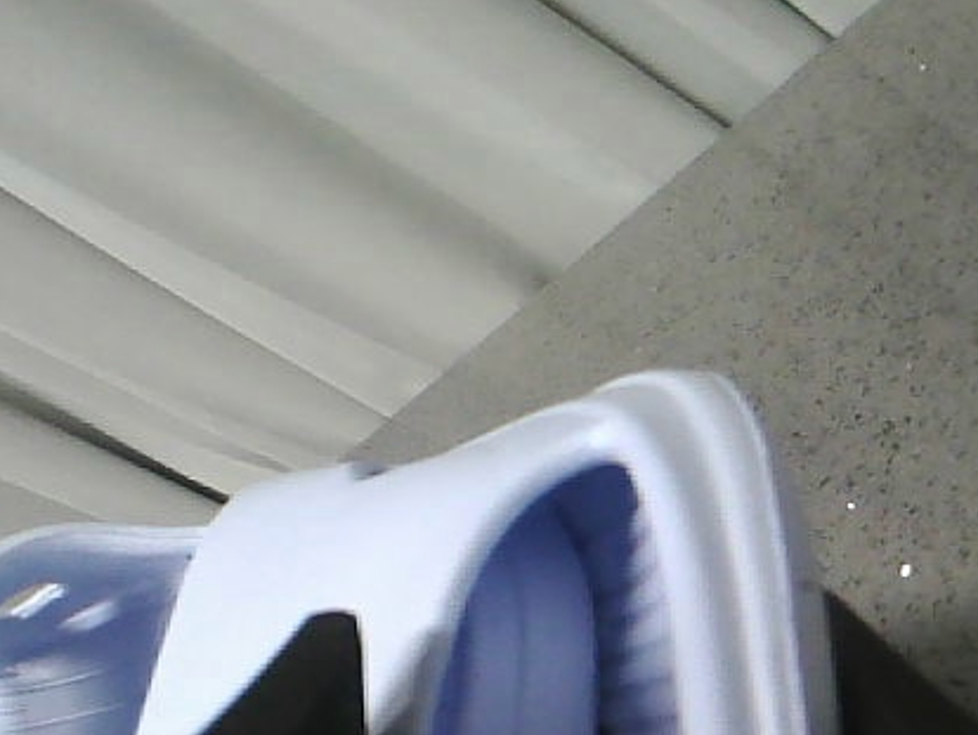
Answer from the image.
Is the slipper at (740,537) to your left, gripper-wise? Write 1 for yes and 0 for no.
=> 0
